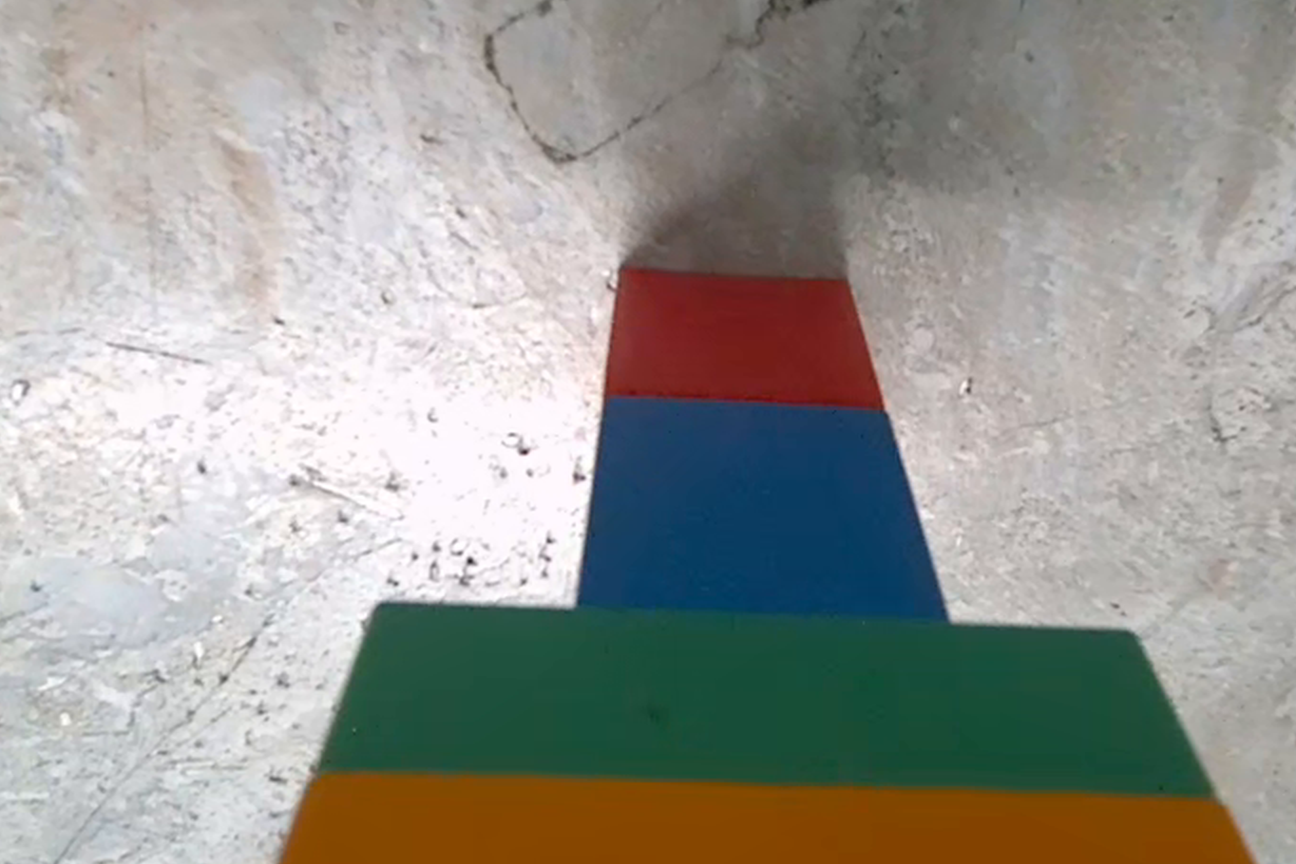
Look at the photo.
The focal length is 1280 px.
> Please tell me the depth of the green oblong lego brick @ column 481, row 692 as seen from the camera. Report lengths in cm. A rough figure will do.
9 cm.
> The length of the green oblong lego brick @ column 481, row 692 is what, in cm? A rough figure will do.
6 cm.
